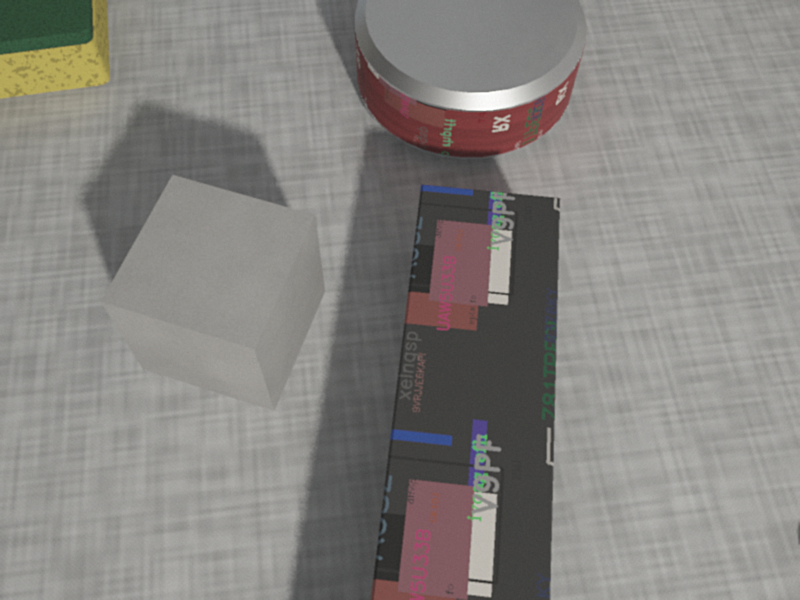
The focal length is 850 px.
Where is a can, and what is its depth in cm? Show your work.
Pixel: (468, 70)
Edges: (357, 79), (575, 79)
Size in the image = 575 - 357 = 218 px
Physical size ≈ 8.0 cm
Depth = focal length × physical size / size in the image = 850 × 8.0 / 218 = 31.2 cm
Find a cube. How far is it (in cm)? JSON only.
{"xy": [219, 291], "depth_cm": 23.9}
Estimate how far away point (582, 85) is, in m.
0.339
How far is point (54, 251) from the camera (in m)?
0.299
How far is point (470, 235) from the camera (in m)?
0.263
